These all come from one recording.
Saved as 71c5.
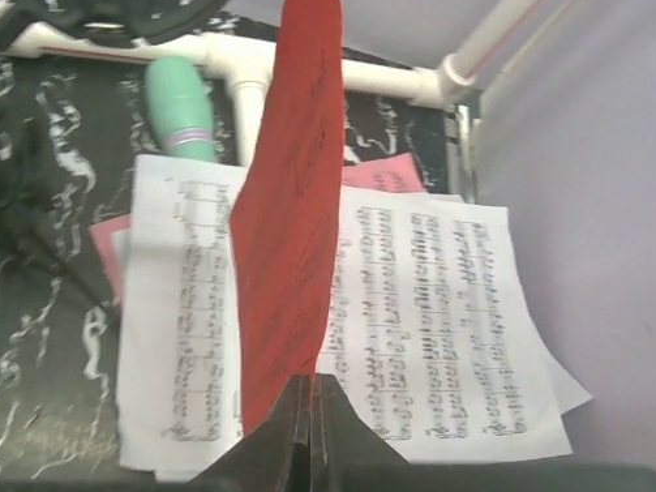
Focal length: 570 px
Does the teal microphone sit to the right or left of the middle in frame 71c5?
left
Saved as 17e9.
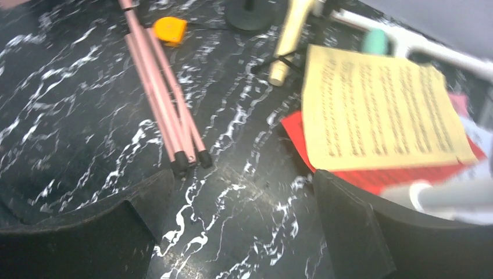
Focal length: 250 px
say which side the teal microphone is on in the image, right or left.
right
